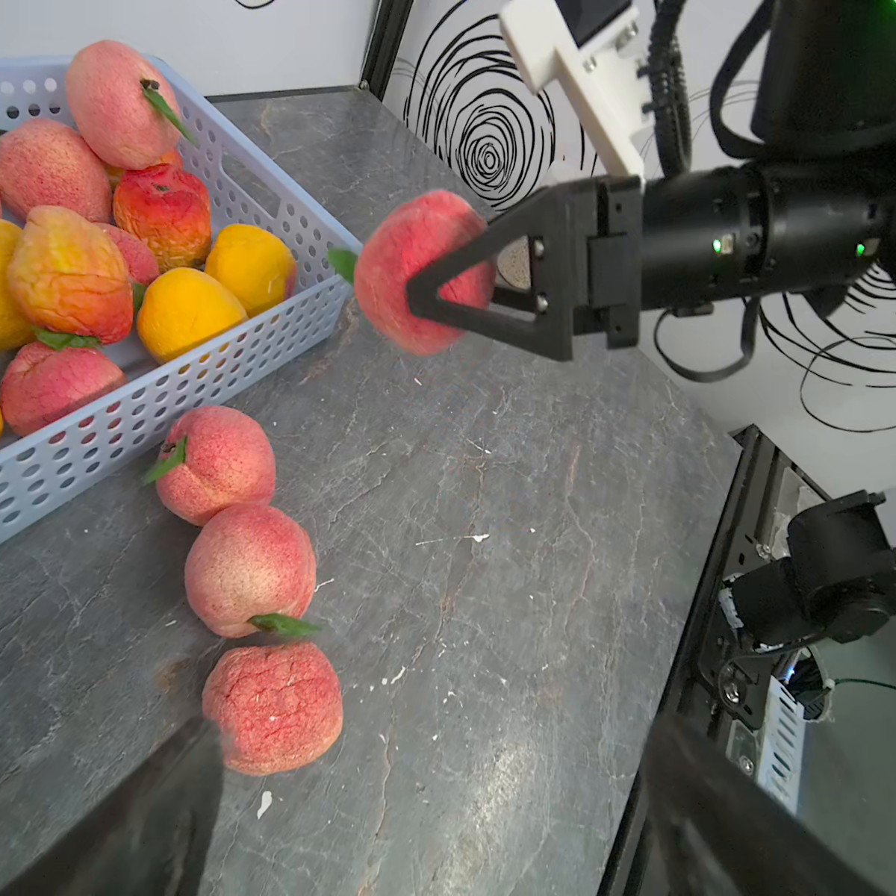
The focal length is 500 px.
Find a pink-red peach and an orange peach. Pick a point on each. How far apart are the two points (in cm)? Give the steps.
Pink-red peach: at (249, 558), depth: about 25.5 cm
Orange peach: at (70, 287), depth: about 26.8 cm
Gap in the image plane: about 16.7 cm
Depth gap = 26.8 - 25.5 = 1.3 cm
Straight-line distance = sqrt(gap in the image plane^2 + depth gap^2) = sqrt(16.7^2 + 1.3^2) = 16.8 cm
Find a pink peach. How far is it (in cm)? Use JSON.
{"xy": [55, 381], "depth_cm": 26.9}
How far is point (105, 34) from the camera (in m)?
0.482
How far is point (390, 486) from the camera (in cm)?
39.9
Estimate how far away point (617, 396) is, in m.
0.598
